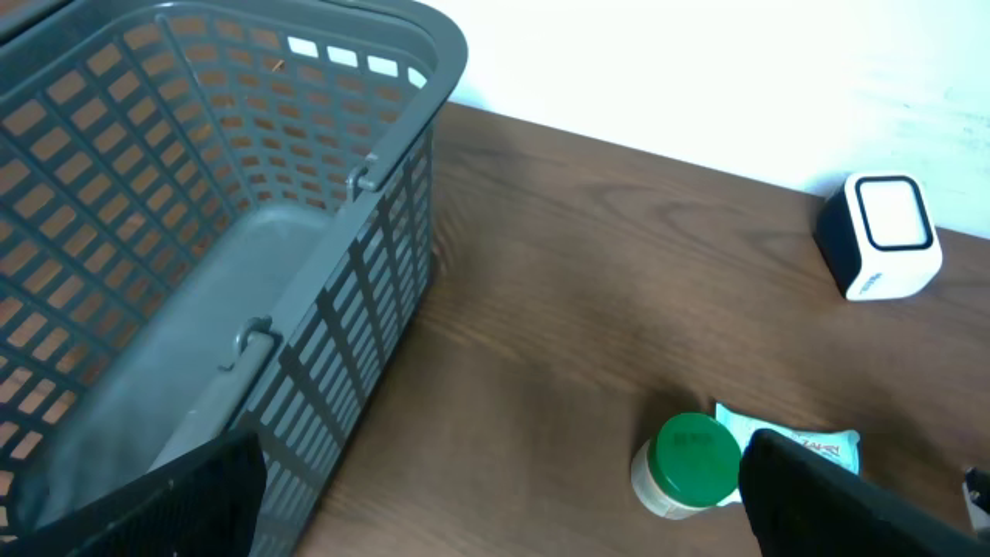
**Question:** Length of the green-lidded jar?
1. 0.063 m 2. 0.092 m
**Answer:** 2

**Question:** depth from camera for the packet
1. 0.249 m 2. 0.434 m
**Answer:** 2

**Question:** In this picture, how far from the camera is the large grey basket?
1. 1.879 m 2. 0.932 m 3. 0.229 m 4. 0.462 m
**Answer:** 4

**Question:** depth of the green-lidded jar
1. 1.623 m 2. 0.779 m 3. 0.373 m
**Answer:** 3

